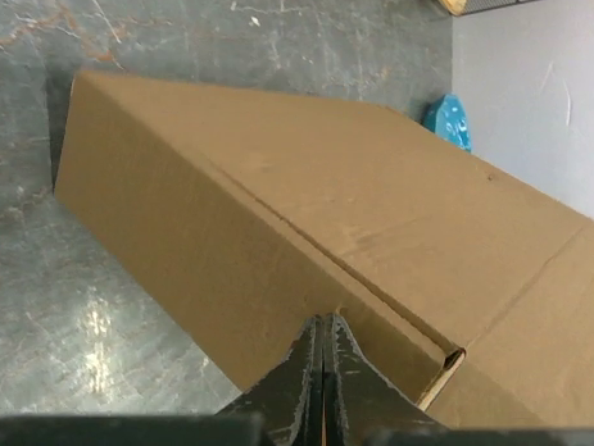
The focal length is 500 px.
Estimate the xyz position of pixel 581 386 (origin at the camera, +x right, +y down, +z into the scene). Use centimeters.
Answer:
(8.9, 5.1, 14.8)

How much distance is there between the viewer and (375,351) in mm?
139

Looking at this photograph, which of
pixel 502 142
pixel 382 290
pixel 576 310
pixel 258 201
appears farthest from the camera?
pixel 502 142

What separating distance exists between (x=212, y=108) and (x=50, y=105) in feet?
0.232

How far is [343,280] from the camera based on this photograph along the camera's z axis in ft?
0.486

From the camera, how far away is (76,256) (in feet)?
0.795

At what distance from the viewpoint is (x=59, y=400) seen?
234mm

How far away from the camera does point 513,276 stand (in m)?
0.198

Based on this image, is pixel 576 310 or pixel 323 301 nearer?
pixel 323 301

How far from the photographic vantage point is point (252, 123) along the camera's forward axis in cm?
24.3

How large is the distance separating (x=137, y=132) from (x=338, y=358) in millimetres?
132

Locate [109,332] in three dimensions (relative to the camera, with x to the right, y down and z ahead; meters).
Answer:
(-0.095, 0.056, 0.257)

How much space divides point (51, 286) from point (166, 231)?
7.8cm

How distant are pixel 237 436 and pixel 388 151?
0.271 m

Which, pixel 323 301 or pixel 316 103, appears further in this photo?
pixel 316 103

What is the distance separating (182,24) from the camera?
301 mm

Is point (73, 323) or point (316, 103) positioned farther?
point (316, 103)

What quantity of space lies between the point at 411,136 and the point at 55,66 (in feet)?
0.734

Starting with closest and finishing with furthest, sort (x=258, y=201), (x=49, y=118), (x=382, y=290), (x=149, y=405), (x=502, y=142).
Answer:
1. (x=382, y=290)
2. (x=258, y=201)
3. (x=49, y=118)
4. (x=149, y=405)
5. (x=502, y=142)

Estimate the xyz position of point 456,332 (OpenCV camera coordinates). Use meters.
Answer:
(0.046, 0.032, 0.141)

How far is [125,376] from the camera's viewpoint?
264 millimetres

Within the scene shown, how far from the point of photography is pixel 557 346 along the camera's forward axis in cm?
16.2

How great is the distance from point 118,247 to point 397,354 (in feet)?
0.433
